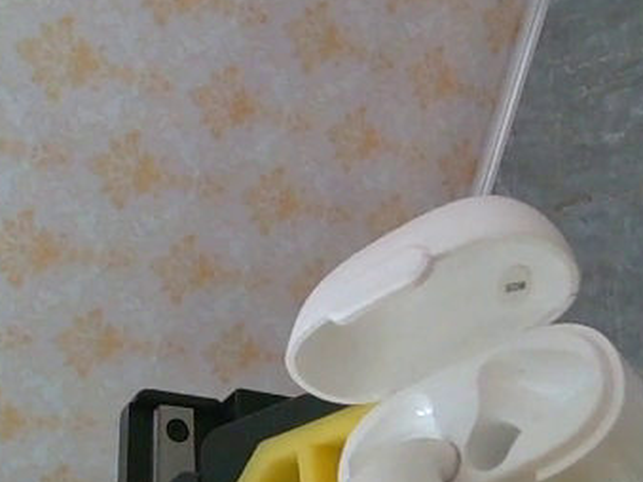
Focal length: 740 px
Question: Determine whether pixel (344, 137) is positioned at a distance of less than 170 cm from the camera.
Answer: Yes

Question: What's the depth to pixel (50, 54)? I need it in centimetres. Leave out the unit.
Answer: 54.9

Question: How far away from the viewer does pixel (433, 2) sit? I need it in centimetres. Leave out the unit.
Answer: 66.6

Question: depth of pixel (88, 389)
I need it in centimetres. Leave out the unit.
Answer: 62.7

